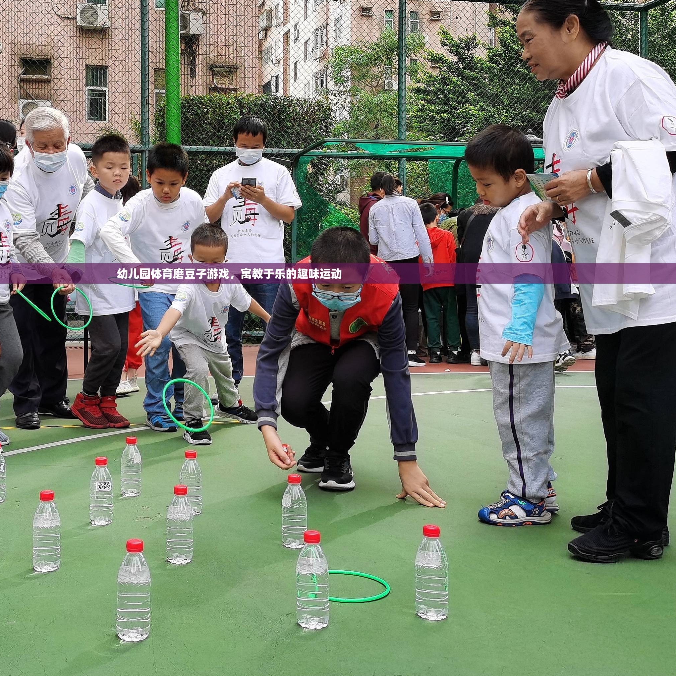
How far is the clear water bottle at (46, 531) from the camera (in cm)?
336.3
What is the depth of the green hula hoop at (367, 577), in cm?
302.9
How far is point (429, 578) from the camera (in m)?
2.986
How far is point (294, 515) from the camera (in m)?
3.736
